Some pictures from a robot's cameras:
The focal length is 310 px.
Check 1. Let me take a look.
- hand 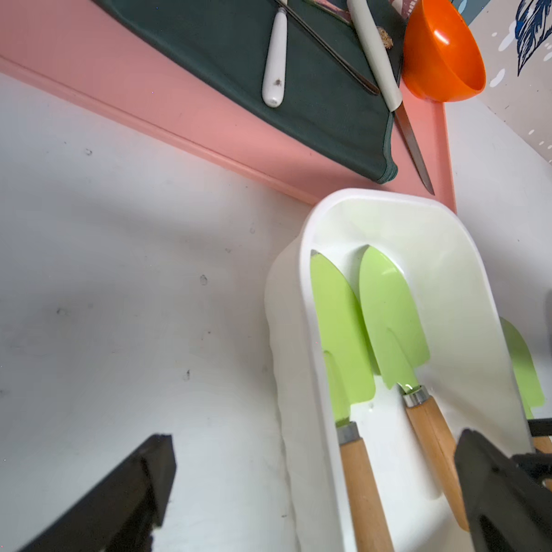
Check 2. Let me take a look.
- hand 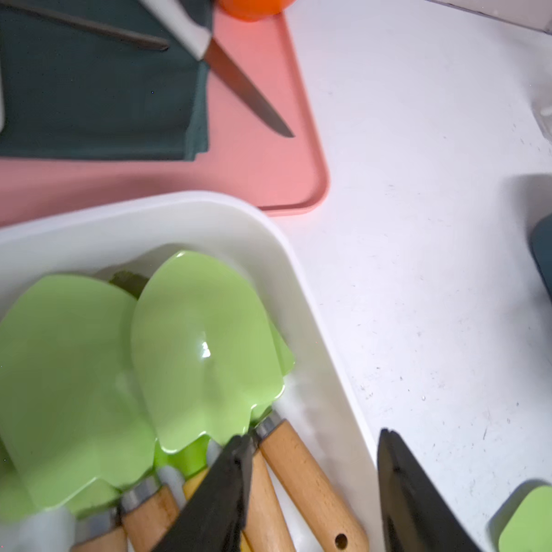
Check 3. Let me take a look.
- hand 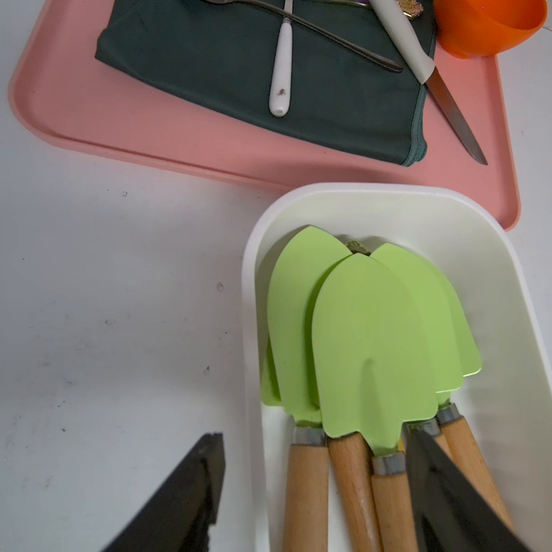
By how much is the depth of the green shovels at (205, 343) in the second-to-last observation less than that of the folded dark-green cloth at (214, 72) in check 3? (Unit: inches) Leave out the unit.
2.2
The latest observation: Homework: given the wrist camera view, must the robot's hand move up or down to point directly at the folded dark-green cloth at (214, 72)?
up
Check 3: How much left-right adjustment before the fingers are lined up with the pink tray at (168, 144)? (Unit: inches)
left 4.0
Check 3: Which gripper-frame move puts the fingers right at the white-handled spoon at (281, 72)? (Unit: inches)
left 1.1, up 4.2 and forward 8.5
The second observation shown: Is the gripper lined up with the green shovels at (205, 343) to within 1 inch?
No
